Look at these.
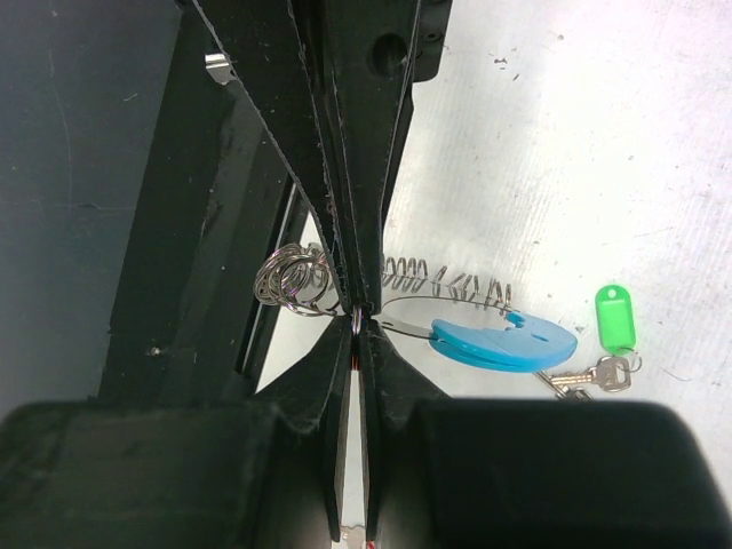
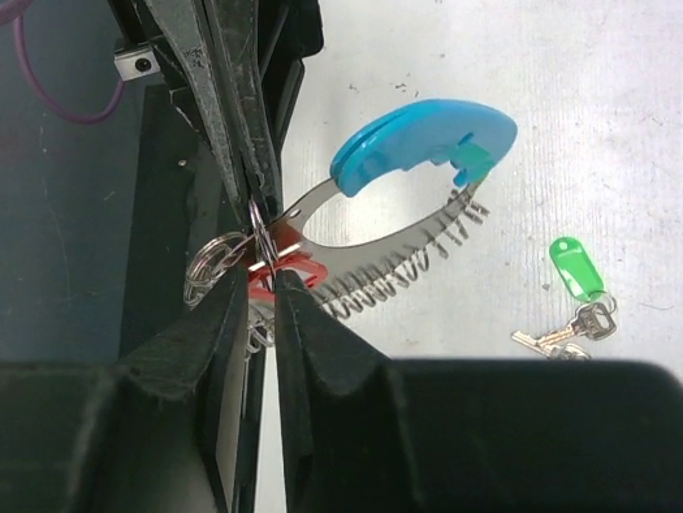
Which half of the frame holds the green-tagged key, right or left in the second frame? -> right
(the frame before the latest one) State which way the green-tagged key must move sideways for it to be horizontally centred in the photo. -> left
